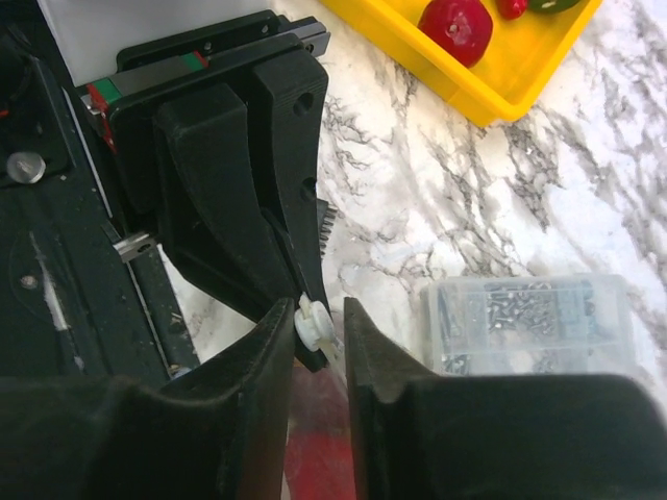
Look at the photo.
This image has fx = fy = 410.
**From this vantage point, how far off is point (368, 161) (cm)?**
Point (368, 161) sits about 41.6cm away.

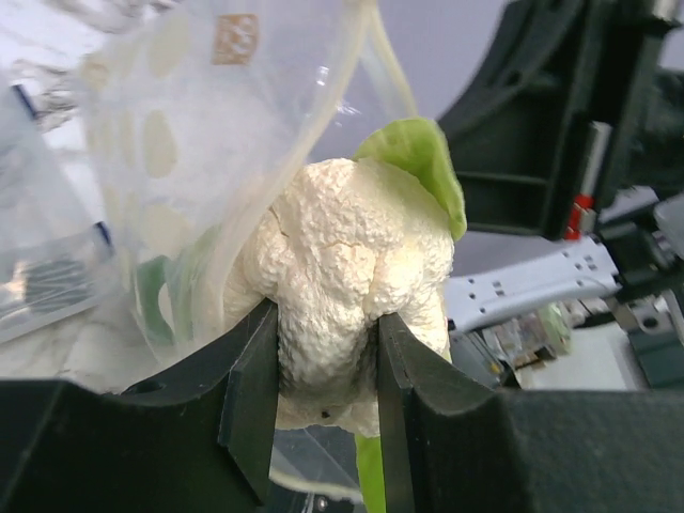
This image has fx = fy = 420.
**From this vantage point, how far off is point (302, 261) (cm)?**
Point (302, 261) sits about 12.5cm away.

